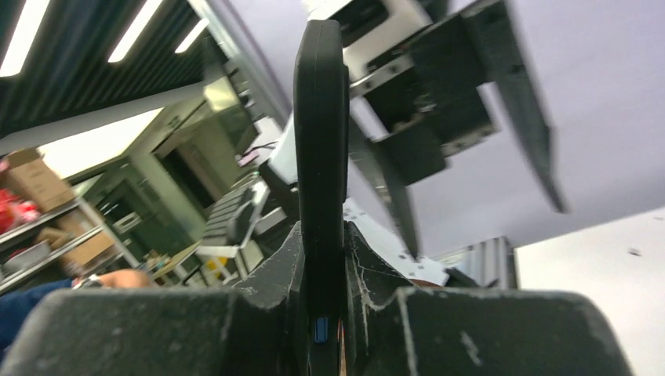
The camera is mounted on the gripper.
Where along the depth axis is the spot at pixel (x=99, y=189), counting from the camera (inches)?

180.9 inches

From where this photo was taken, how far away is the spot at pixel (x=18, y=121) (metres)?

3.181 metres

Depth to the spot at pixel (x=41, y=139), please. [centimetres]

338.9 centimetres

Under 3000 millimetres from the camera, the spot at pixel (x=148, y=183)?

no

